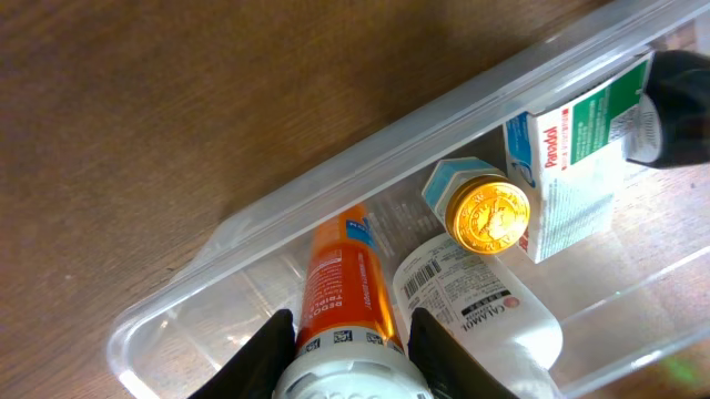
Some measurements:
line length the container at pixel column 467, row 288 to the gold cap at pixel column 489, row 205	4 centimetres.
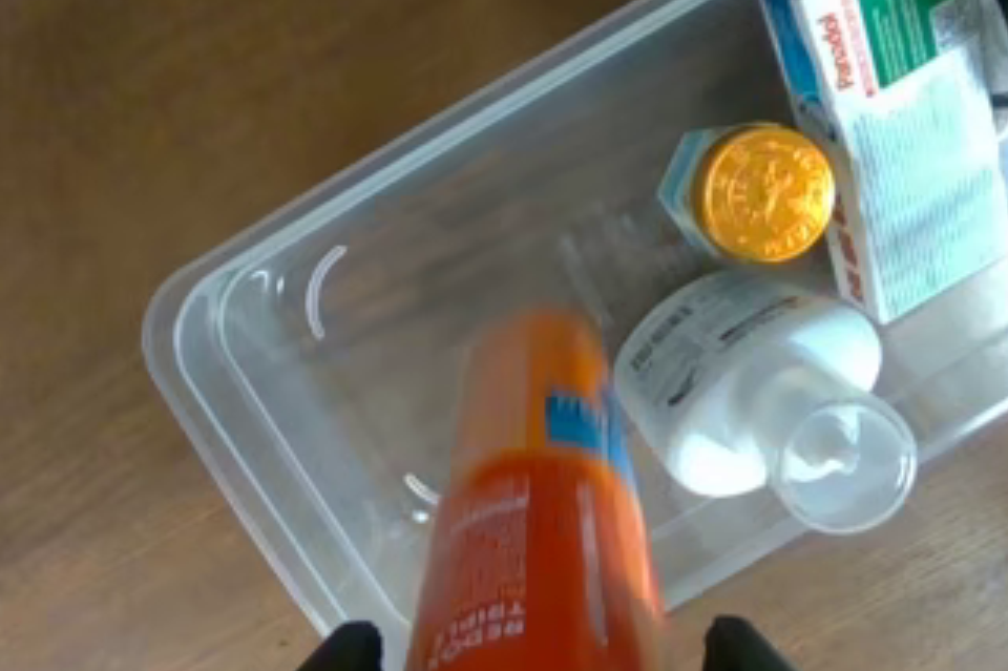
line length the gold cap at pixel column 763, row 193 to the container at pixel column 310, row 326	15 centimetres.
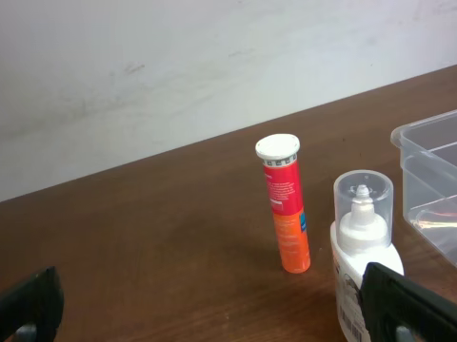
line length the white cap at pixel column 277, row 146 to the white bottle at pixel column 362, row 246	10 centimetres.
